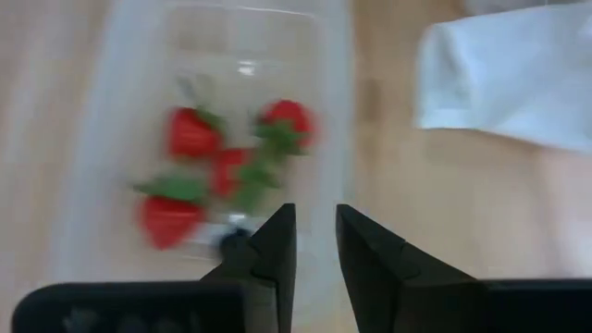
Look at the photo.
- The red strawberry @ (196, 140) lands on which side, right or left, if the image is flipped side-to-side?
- right
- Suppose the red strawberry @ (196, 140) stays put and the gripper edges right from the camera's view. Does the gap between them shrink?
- no
